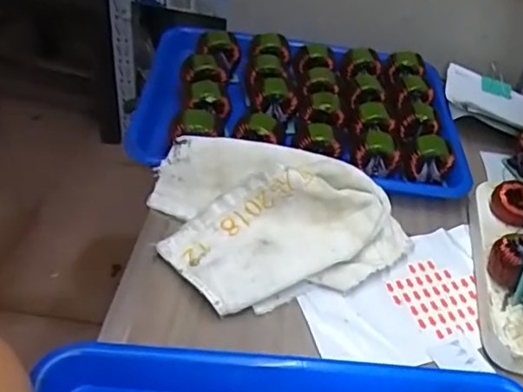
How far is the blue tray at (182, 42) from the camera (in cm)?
60.7
